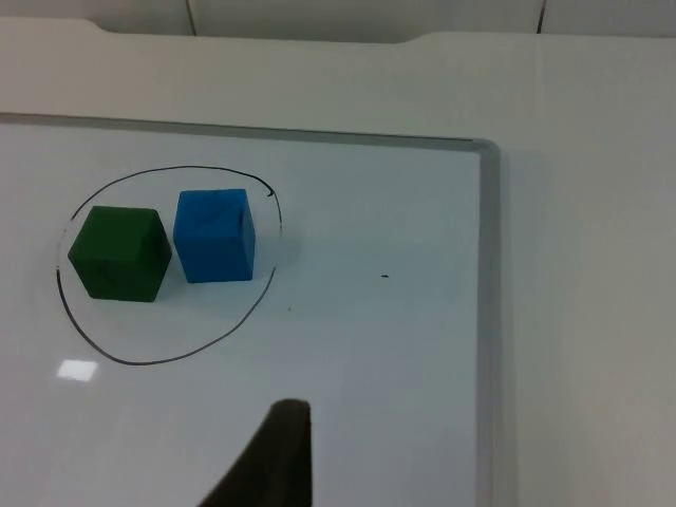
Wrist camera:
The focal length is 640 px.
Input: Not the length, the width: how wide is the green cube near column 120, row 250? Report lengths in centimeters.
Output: Just about 7.3 centimeters.
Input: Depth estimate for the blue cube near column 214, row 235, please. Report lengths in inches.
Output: The depth is 17.4 inches.
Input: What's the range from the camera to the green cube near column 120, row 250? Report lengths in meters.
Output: Depth: 0.442 meters.
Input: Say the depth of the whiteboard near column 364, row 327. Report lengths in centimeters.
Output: 45.0 centimeters from the camera.
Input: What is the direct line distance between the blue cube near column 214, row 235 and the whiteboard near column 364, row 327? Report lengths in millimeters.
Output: My estimate is 122 millimeters.
